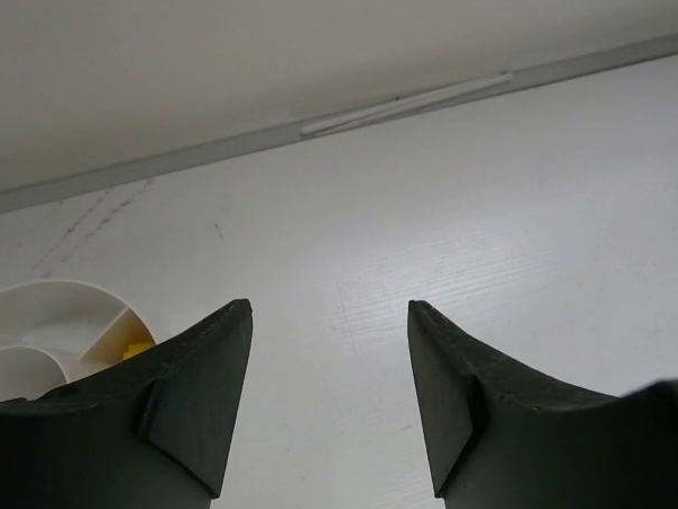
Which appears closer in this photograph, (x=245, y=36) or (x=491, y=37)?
(x=245, y=36)

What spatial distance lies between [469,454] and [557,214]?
1.300 feet

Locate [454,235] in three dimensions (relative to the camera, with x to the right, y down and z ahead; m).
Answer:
(0.105, -0.018, 0.403)

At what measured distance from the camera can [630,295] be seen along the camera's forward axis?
15.64 inches

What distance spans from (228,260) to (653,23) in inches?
20.69

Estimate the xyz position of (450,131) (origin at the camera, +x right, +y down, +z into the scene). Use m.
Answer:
(0.111, -0.122, 0.439)

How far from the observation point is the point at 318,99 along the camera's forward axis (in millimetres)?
443

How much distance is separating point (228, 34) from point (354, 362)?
27.3cm

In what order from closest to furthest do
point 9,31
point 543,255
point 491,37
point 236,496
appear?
point 9,31
point 236,496
point 543,255
point 491,37

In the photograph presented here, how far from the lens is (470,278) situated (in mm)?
392

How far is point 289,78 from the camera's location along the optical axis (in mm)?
407

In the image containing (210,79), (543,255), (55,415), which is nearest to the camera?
(55,415)

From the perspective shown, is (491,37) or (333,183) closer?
(333,183)

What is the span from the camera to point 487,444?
2.59 inches

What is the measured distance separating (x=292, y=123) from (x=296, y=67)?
2.55 inches

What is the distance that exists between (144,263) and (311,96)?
22.3 cm

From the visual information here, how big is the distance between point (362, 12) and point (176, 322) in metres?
0.293

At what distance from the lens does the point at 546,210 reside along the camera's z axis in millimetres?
418

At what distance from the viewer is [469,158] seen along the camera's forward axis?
0.430 metres

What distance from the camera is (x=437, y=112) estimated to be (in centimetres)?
44.5

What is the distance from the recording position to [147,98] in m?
0.370

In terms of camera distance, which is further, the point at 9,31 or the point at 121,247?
the point at 121,247

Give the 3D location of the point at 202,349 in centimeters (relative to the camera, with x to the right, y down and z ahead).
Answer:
(-3.1, 2.2, 10.1)
